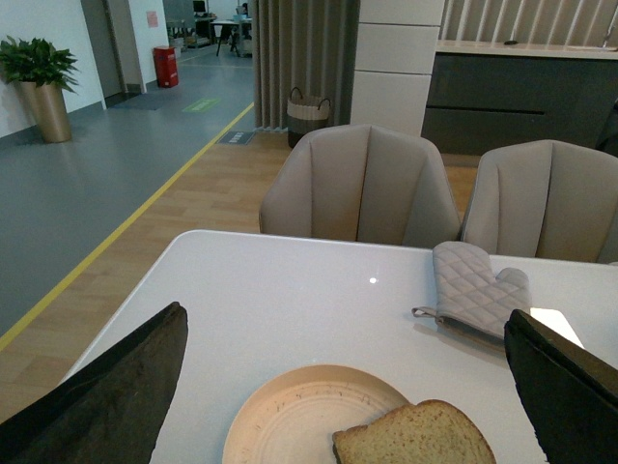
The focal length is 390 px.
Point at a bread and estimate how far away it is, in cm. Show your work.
Position in the image: (416, 437)
Endpoints: (338, 431), (479, 431)
Span in pixels = 479 - 338 = 141 px
True span: about 14.2 cm
Depth = focal length * true span / span in pixels = 390 * 14.2 / 141 = 39.3 cm
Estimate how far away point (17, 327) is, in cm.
153.5
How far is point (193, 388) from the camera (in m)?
0.492
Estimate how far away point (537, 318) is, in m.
0.607
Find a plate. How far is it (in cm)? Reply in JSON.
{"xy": [291, 415], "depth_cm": 44.9}
